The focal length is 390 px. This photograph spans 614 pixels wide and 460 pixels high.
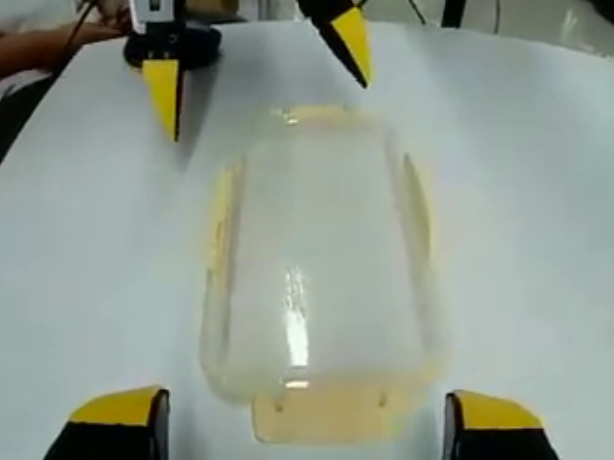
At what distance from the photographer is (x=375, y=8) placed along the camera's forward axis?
1305 mm

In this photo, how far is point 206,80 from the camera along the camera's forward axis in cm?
30.2

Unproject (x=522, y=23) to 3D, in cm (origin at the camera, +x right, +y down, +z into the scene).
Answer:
(157.7, -147.3, 223.2)

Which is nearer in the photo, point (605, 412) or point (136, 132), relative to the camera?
point (605, 412)

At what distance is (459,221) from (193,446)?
0.601ft

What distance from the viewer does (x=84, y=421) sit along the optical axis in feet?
0.27

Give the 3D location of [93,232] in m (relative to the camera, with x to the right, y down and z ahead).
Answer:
(-0.126, 0.003, 0.207)

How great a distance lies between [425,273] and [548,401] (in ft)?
0.31

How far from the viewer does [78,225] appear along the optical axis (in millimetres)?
210

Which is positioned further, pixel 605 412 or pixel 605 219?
pixel 605 219

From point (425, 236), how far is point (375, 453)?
0.386 ft

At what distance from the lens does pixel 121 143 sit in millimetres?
254

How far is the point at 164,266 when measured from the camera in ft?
0.64

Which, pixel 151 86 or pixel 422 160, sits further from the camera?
pixel 422 160

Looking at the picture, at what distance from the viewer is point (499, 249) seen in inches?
8.11

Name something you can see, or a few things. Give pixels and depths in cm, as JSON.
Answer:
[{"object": "container", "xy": [312, 255], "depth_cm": 20.2}]

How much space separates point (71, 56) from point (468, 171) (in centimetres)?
63.4

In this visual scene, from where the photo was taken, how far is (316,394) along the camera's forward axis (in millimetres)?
154
